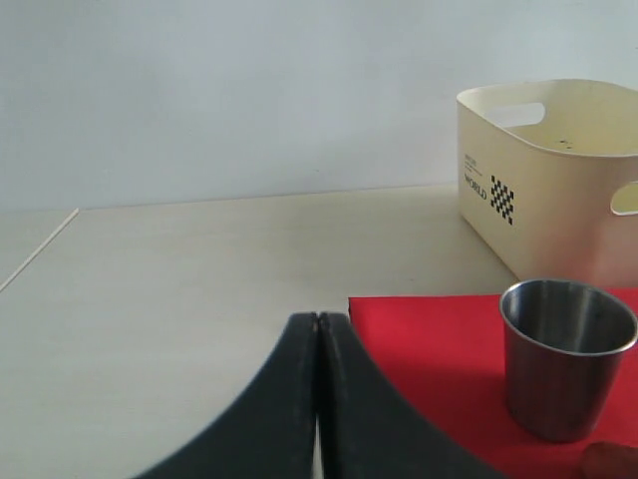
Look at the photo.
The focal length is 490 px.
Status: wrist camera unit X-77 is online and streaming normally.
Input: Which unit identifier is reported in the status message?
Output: The status message reports the unit identifier X-77.
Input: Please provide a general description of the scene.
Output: The photograph shows a pale tabletop against a plain, light-coloured wall. On the right, a metal cup stands on a flat red surface, with a cream-coloured bin behind it and a partly visible reddish-brown object in the lower corner. The dark, pointed tips of a gripper extend into view from the bottom edge.
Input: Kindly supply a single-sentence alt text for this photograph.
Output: A dark gripper points toward a pale table holding a metal cup on a red surface and a cream bin.
Input: Please tell me the depth of the steel cup near (567, 353) as seen from the camera. (Unit: cm)
Output: The camera is 27.5 cm from the steel cup near (567, 353).
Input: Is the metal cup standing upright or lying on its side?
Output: Standing upright
